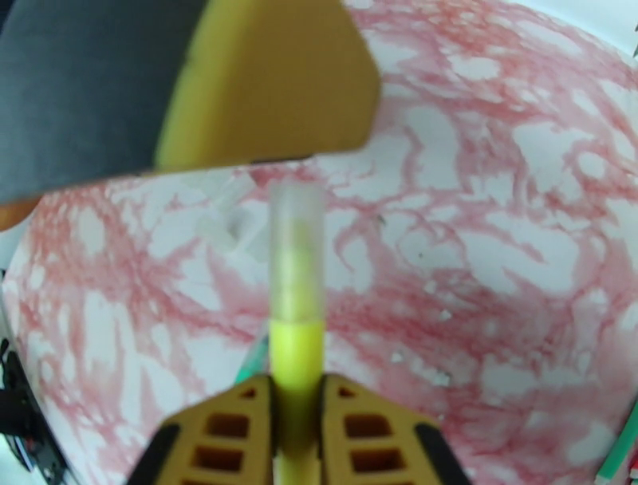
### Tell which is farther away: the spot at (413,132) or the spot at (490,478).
The spot at (413,132)

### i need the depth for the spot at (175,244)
25.9 cm

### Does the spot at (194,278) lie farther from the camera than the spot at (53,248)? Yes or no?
No

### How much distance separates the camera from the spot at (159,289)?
24.6 cm

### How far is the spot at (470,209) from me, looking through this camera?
19.3 cm

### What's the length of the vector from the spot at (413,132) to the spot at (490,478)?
24.2 cm

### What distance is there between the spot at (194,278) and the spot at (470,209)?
20.0 cm

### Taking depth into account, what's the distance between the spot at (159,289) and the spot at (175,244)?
3.9 cm

